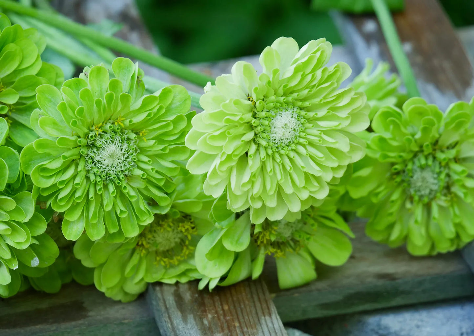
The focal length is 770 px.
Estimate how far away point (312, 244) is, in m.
0.38
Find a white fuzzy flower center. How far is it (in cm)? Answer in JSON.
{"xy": [111, 155], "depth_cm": 32.6}
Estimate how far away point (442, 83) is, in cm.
47.1
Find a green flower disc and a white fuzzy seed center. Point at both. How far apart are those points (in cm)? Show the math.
Green flower disc: at (278, 130), depth: about 32.5 cm
White fuzzy seed center: at (285, 127), depth: about 32.6 cm
Difference in the image plane: about 0.3 cm
Depth difference = 32.6 - 32.5 = 0.1 cm
Total distance = sqrt(difference in the image plane^2 + depth difference^2) = sqrt(0.3^2 + 0.1^2) = 0.3 cm
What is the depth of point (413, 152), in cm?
37.6
